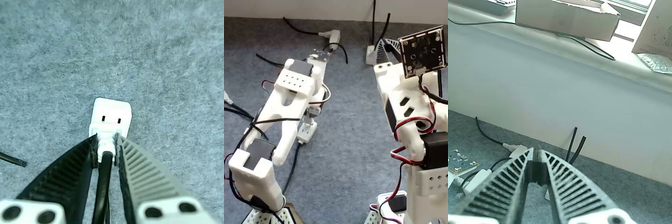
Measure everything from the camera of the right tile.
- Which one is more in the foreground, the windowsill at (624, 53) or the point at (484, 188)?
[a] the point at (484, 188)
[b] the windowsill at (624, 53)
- [a] the point at (484, 188)
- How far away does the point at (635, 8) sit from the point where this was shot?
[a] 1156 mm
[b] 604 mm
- [b] 604 mm
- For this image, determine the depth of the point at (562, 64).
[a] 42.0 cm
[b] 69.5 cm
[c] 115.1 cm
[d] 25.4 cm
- [a] 42.0 cm
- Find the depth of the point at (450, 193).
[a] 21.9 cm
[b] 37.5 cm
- [b] 37.5 cm
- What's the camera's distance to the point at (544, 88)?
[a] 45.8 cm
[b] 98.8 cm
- [a] 45.8 cm
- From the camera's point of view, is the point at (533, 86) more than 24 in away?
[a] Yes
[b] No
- [b] No
